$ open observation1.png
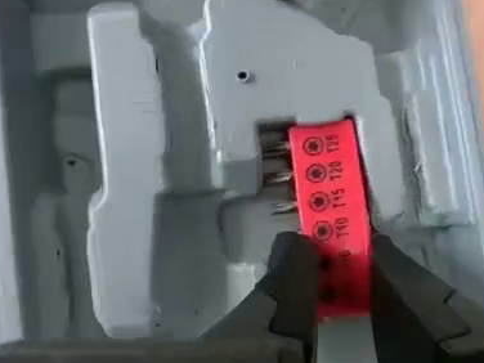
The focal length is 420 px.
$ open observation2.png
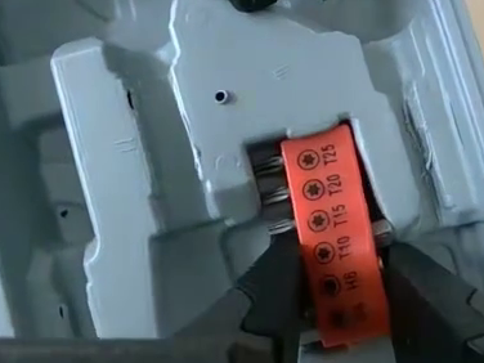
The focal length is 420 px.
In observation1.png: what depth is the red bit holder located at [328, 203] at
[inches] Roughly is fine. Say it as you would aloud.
four inches
